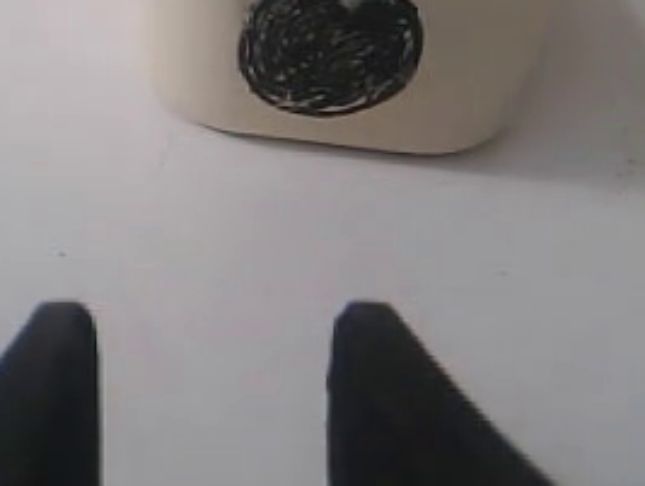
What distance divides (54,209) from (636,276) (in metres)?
0.208

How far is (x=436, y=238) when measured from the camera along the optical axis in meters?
0.443

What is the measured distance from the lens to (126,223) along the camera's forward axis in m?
0.421

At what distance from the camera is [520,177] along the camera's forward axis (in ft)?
1.582

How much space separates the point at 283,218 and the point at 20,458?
35.1 cm

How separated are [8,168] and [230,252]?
92mm

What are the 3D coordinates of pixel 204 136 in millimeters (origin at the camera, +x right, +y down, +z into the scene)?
(-47, -42, 472)

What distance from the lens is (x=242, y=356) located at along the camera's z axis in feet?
1.243

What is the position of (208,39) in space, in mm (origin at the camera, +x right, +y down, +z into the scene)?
(-42, -75, 439)

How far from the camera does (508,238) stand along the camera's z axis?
449mm

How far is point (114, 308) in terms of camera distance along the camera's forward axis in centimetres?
38.6

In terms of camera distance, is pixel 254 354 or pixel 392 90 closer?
pixel 254 354

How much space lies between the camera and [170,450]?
345 millimetres

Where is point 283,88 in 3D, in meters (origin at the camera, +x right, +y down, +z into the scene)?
(-0.014, -0.058, 0.447)

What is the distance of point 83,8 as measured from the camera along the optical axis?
54.2 centimetres

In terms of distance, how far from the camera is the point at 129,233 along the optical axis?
41.8cm

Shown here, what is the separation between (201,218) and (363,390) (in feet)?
1.086

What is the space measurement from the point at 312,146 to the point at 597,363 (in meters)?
0.139

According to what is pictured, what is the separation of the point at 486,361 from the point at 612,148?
0.155 m

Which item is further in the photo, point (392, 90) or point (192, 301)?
point (392, 90)

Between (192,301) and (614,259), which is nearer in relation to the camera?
(192,301)
